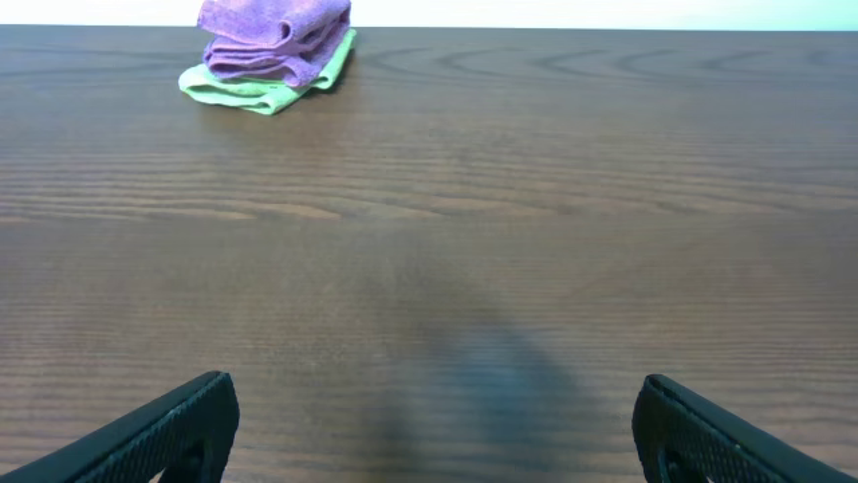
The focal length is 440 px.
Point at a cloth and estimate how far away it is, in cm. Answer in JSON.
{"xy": [233, 59], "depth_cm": 38.3}
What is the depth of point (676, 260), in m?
0.297
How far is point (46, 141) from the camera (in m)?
0.368
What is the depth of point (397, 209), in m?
0.323
